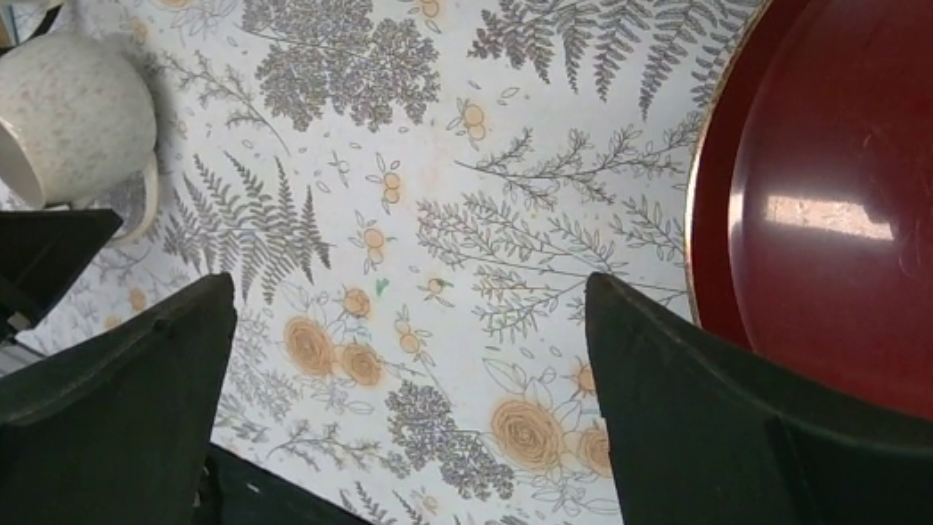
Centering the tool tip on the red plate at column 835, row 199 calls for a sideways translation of 15.0cm to the right.
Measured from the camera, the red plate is 24.5cm away.
